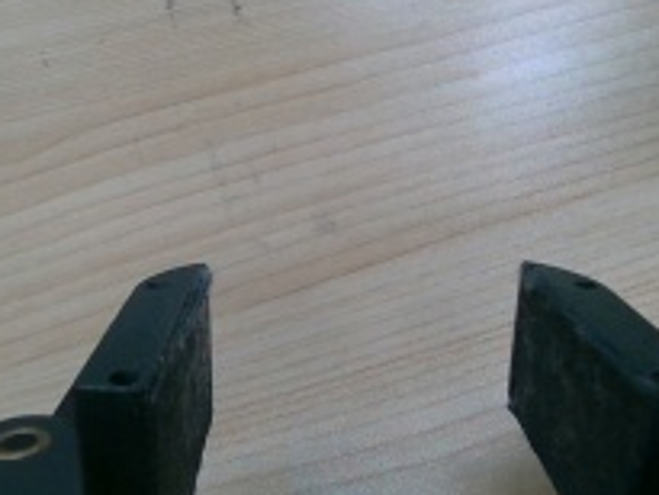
Which one is more distant from the lens: point (477, 107) or point (493, 271)? Answer: point (477, 107)
Tell me how far it is between point (477, 107) and point (30, 316). I need it in centimetres. Answer: 12.7
camera to point (65, 345) distance pls
I need it in centimetres. Answer: 14.9
What's the distance between point (355, 361) and point (65, 345) (centimetres)? Answer: 6.3
Point (40, 323) is how far from point (493, 271) (centimetres)? Answer: 10.2
What distance separates point (355, 361) from the camera (centimetres)? Answer: 14.4
In this image, is point (30, 316) over 30 cm away from the camera? Answer: No
